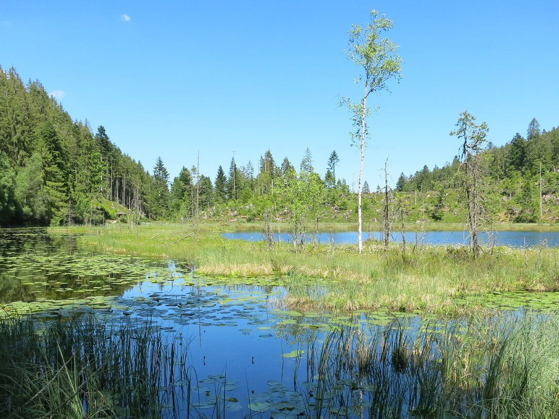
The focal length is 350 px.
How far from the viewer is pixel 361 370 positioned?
18.8ft

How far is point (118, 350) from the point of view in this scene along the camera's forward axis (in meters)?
5.18

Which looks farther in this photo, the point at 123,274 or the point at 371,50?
the point at 371,50

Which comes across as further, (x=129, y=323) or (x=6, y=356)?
(x=129, y=323)

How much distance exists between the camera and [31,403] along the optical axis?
3892mm

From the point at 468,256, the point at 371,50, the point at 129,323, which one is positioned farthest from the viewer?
the point at 371,50

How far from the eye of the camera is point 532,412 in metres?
3.71

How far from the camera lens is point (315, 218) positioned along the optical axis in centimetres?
2763

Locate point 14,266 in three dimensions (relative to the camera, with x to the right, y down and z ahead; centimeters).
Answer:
(-1242, 269, 1678)

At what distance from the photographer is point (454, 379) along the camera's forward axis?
5.08 metres

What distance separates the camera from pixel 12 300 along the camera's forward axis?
34.2 feet

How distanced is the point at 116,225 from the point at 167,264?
47.1m

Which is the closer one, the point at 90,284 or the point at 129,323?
the point at 129,323

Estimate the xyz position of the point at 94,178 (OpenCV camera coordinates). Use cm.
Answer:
(-4017, -682, 7744)

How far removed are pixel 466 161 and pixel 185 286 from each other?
11.6 meters

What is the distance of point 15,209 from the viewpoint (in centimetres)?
5160

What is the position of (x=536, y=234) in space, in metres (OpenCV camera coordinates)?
(34.36, 3.29, 45.82)

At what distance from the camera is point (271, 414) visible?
443 cm

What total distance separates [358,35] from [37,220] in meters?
57.2

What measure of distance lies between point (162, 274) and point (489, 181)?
1417cm

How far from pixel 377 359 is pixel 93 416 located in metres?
4.23

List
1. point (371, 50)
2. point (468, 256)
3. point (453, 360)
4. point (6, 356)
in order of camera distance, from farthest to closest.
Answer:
point (371, 50), point (468, 256), point (453, 360), point (6, 356)

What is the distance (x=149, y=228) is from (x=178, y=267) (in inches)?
1439
